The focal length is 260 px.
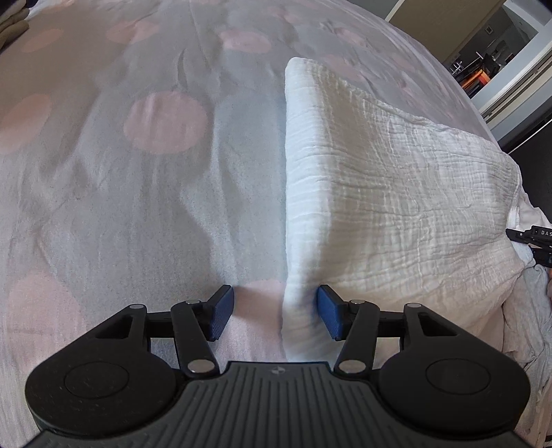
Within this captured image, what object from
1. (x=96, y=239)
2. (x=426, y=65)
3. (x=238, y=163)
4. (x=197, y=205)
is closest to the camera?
(x=96, y=239)

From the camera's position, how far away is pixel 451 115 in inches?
16.73

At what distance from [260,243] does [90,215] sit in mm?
113

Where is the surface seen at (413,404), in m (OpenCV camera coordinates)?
(0.031, 0.039, 0.042)

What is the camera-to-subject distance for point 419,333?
0.229 feet

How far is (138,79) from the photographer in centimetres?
18.2

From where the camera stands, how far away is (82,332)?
106 mm

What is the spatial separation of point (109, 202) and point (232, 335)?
4.44 inches

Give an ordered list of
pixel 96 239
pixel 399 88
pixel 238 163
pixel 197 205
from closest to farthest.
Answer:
pixel 96 239 → pixel 197 205 → pixel 238 163 → pixel 399 88

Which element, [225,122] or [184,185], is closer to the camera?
[184,185]

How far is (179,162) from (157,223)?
48 mm

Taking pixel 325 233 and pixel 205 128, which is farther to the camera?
pixel 205 128

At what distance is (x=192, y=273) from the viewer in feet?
0.47

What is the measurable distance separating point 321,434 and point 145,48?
324mm

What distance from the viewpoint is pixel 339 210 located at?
15.7 centimetres

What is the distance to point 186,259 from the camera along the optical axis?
5.72 inches

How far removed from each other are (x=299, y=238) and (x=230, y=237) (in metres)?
0.04

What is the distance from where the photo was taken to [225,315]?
0.398 feet

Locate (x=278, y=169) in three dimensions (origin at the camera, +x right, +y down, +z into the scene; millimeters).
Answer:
(2, -46, 193)

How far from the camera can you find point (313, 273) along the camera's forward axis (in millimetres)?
147

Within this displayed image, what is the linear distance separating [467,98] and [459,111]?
1.080ft

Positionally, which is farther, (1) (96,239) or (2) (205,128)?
(2) (205,128)

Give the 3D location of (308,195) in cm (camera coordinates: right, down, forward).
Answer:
(2.0, -2.1, 15.4)
